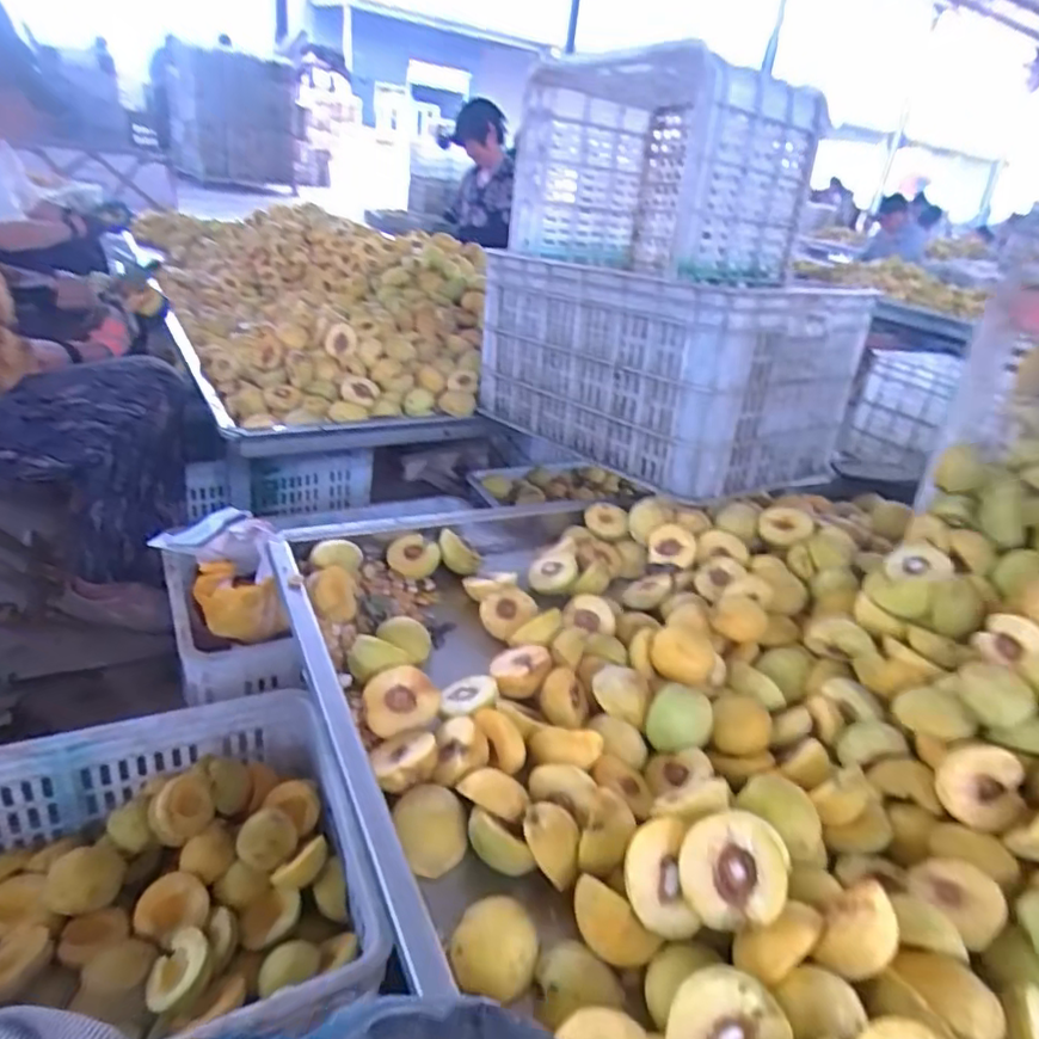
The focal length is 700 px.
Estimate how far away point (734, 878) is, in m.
0.41
